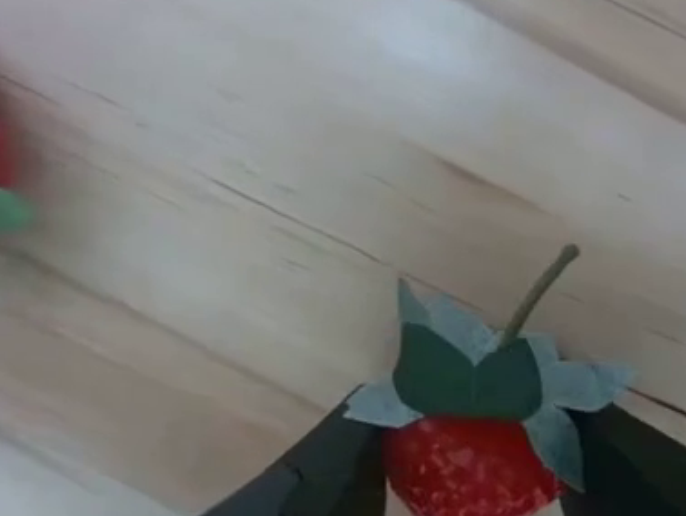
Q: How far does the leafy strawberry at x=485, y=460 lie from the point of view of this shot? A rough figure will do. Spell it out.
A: nine centimetres
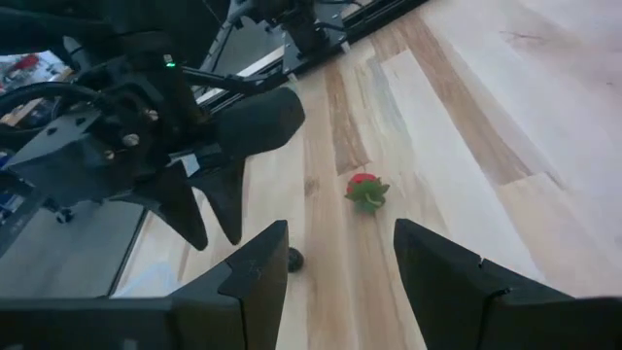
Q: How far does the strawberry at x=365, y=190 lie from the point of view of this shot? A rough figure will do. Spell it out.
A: twenty-nine centimetres
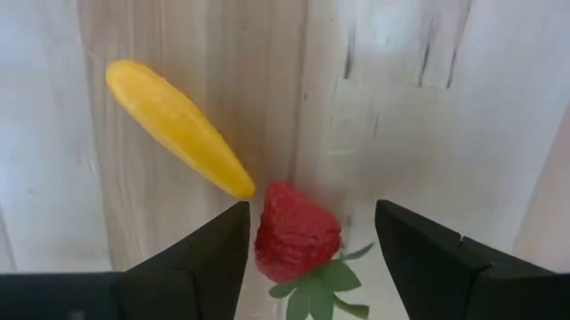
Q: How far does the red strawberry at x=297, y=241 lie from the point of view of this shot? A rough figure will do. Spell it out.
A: ten centimetres
